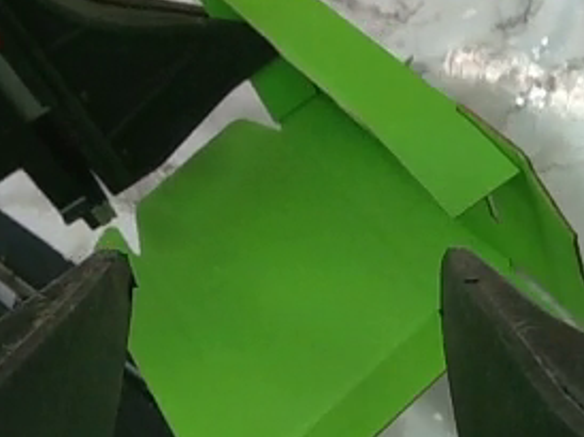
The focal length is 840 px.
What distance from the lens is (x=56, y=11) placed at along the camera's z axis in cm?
25.9

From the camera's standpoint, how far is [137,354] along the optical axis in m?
0.325

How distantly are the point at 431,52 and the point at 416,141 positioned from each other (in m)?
0.167

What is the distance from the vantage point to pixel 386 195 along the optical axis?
0.312m

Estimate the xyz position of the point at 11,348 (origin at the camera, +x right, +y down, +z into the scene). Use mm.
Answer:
(-33, 15, 100)

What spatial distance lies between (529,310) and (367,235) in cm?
19.6

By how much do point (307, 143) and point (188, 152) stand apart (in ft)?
0.411

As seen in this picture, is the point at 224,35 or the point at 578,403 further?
the point at 224,35

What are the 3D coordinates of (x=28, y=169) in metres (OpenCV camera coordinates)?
(-0.085, -0.016, 0.271)

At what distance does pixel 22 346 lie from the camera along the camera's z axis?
101 millimetres

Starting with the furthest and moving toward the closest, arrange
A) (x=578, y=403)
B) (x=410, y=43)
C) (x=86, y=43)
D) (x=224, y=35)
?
(x=410, y=43) > (x=224, y=35) > (x=86, y=43) > (x=578, y=403)

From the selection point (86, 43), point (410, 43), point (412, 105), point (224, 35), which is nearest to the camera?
point (412, 105)

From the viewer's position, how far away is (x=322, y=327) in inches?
11.58

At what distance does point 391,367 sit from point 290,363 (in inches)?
1.43

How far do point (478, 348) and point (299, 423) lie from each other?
17.7 centimetres

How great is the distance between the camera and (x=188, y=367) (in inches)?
12.24

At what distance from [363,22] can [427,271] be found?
15.4 cm

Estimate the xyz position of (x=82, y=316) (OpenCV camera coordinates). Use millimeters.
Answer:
(-29, 14, 119)

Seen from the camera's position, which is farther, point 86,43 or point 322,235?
point 322,235

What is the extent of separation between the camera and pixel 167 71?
0.977 ft

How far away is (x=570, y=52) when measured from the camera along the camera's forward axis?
333 mm

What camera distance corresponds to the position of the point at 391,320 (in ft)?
0.935
